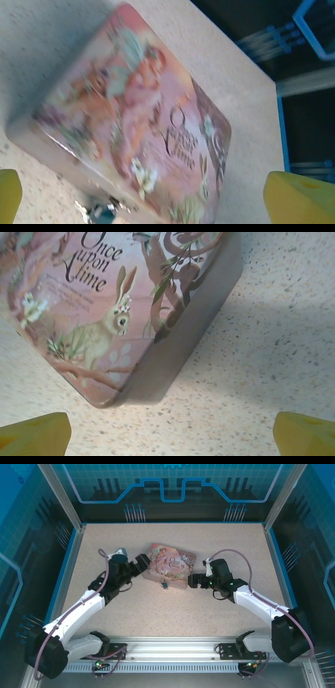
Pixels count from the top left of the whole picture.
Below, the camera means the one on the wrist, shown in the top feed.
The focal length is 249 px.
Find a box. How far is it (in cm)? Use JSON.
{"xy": [144, 131], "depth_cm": 25.2}
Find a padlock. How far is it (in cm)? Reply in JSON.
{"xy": [103, 215], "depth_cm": 25.8}
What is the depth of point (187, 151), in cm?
29.0
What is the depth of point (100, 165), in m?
0.209
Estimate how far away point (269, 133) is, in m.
0.680
